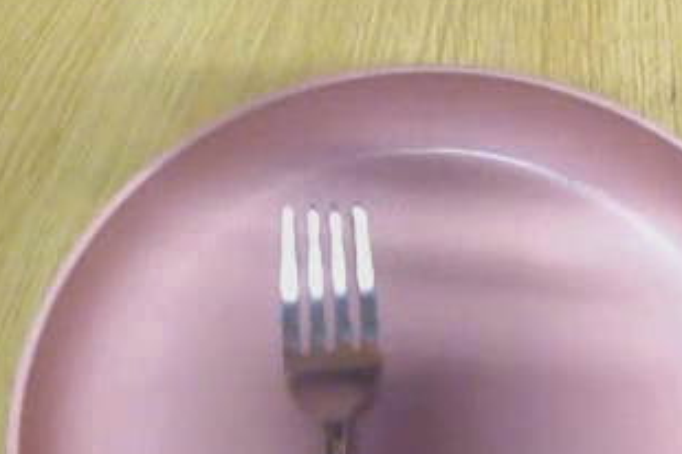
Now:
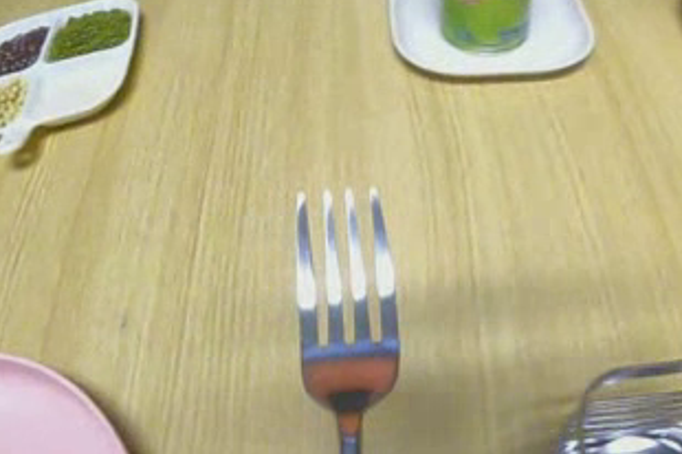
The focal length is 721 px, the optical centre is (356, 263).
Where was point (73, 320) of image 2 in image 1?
[587, 66]
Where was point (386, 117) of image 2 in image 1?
out of view
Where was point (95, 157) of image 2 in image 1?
out of view
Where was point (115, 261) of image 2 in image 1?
[632, 10]
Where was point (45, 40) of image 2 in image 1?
out of view
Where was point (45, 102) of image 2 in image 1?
out of view
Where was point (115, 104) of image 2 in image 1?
out of view
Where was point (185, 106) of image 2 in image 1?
out of view
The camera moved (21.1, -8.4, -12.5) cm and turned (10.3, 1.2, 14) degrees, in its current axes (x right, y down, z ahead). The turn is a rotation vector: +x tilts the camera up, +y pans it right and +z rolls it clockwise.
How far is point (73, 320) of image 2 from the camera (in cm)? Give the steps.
Same point in image 1: (587, 66)
Lens distortion: too large to triangulate
Depth ≈ 36.9 cm
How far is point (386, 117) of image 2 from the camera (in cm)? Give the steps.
Same point in image 1: out of view, so can't triangulate
Depth ≈ 43.1 cm
